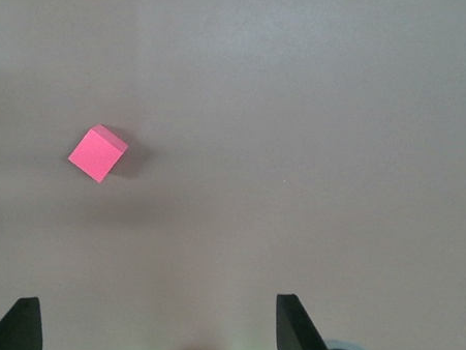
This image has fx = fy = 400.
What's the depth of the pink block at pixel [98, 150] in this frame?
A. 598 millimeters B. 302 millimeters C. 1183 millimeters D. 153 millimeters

A.

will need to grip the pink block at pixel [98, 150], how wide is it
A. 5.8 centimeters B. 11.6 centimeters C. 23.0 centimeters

A.

